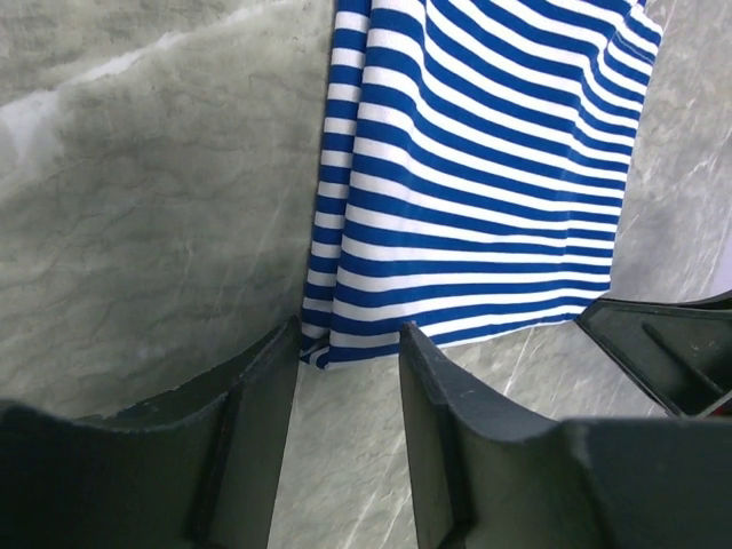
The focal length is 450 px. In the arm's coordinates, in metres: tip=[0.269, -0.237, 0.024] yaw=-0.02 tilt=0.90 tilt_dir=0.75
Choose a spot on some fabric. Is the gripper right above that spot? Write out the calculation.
Fabric: at (482, 119)
Spot straight below the gripper: (346, 330)
Error right in the picture ≈ 0.068 m
Error up in the picture ≈ 0.068 m
Picture right, in the arm's axes = (cos(yaw), sin(yaw)) = (cos(-0.02), sin(-0.02)) = (1.000, -0.020)
Picture up, in the arm's axes = (-sin(yaw), cos(yaw)) = (0.020, 1.000)
Move = error right × picture right + error up × picture up = 0.068 × (1.000, -0.020) + 0.068 × (0.020, 1.000) = (0.069, 0.067) m
Target = tip + move = (0.269, -0.237) + (0.069, 0.067) = (0.338, -0.170) m
Length of the move = √(0.069² + 0.067²) = 0.096 m
Lined up (within 0.02 m)? 0.096 ≥ 0.02, so no
